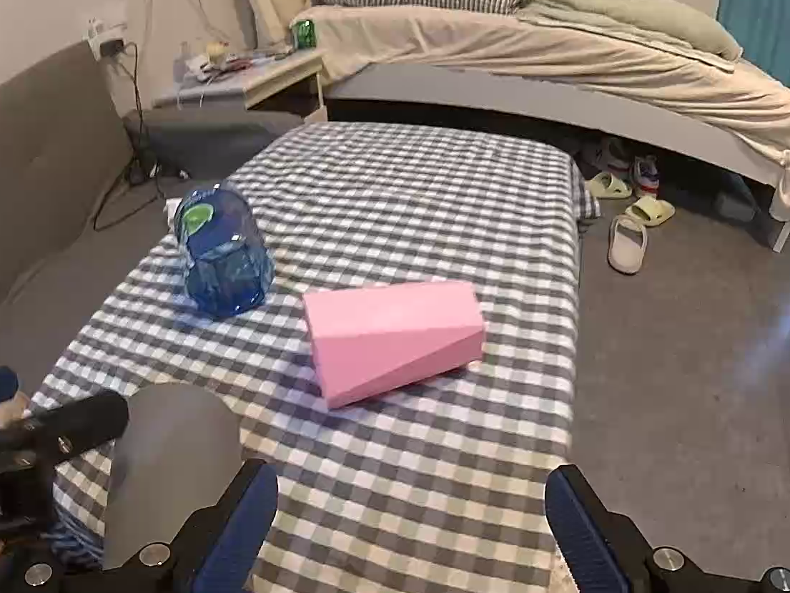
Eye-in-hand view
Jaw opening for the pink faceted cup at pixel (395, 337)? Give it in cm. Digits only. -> 5.7
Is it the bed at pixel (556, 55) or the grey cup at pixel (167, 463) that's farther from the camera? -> bed
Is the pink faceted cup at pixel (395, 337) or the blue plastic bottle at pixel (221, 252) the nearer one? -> pink faceted cup
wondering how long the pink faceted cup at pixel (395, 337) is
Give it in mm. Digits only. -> 98
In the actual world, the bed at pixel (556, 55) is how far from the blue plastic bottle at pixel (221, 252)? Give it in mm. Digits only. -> 1363
